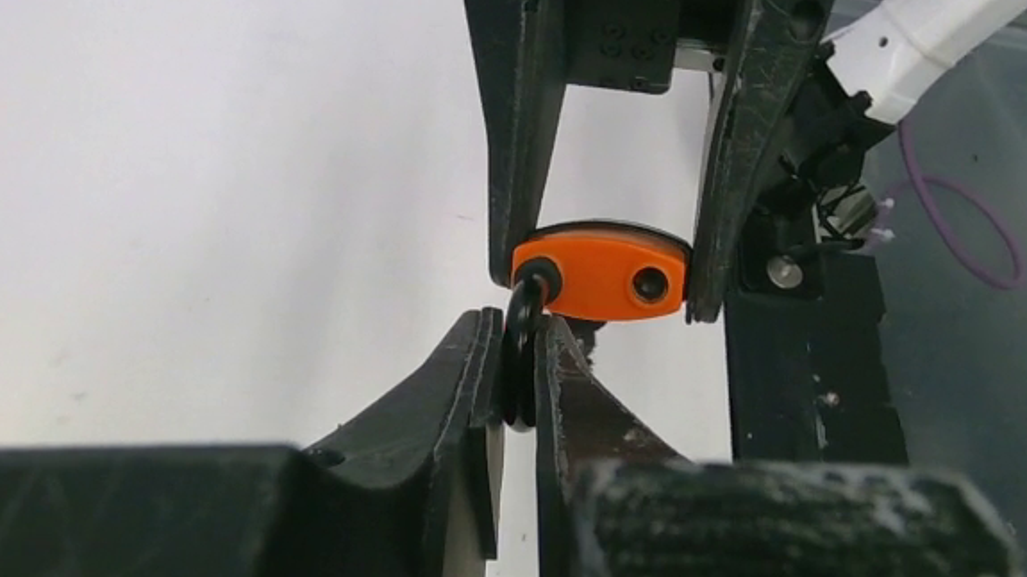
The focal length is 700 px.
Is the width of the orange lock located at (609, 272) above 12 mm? Yes
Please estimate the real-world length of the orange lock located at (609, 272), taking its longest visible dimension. ~41 mm
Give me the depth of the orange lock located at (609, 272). ~170 mm
